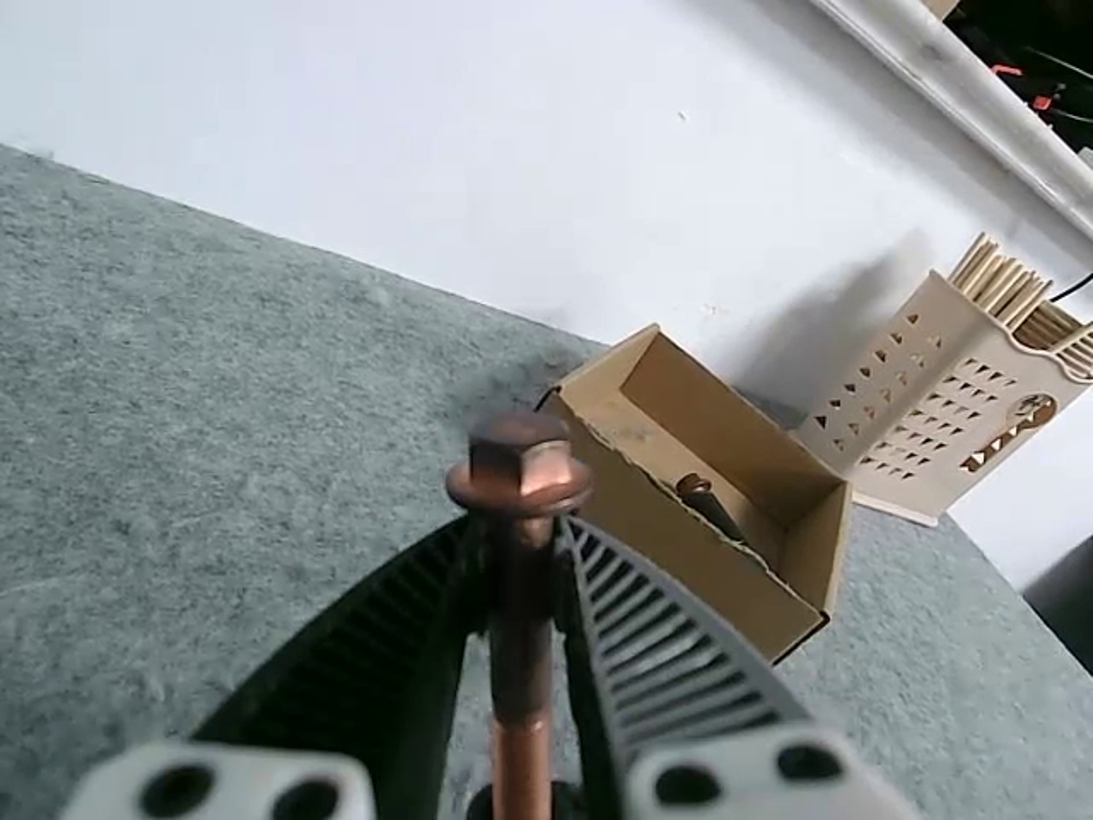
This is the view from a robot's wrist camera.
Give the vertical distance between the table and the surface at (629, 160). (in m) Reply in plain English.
It's 0.115 m up.
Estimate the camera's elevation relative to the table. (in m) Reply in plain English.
It's 0.198 m up.
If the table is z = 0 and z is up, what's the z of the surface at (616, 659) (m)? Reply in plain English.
Its height is 0.136 m.
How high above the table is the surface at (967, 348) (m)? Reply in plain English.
It's 0.130 m up.
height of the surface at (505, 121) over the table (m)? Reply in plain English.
It's 0.104 m up.
